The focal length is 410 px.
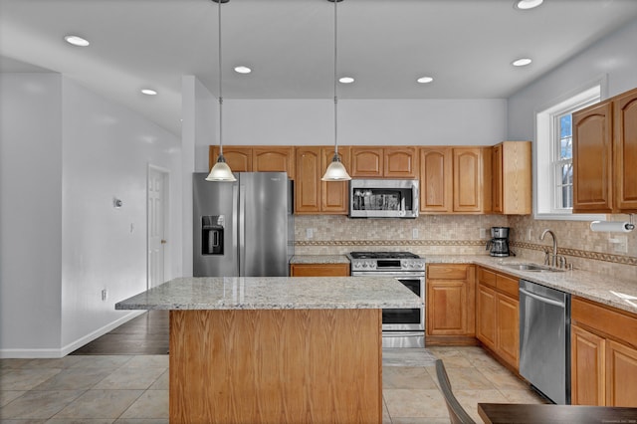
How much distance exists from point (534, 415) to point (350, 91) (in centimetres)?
392

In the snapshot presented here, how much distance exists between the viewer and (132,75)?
4.02 m

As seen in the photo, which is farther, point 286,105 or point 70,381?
point 286,105

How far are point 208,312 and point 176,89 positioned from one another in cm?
308

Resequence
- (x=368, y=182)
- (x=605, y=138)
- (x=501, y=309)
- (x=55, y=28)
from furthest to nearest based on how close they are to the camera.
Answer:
(x=368, y=182) → (x=501, y=309) → (x=55, y=28) → (x=605, y=138)

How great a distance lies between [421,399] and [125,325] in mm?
3801

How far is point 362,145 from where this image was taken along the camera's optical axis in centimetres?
473

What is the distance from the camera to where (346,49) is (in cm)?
342

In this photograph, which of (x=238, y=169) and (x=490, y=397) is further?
(x=238, y=169)

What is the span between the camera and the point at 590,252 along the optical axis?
329 cm

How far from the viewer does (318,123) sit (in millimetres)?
4891

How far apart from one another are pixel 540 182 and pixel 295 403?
3269 mm

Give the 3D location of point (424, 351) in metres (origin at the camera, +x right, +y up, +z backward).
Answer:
(1.06, -1.40, -4.09)

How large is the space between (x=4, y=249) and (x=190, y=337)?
290 cm

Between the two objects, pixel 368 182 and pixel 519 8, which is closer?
pixel 519 8

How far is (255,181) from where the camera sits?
4.01 meters

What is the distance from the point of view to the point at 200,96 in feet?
13.8

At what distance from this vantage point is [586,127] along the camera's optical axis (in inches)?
107

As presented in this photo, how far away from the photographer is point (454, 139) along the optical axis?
4.87 meters

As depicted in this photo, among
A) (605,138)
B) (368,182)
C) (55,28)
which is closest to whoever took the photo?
(605,138)

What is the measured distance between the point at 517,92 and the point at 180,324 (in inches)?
166

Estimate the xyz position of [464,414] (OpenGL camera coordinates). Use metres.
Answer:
(0.32, -0.44, -0.90)

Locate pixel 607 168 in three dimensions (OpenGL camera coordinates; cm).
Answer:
(177, 27, -251)
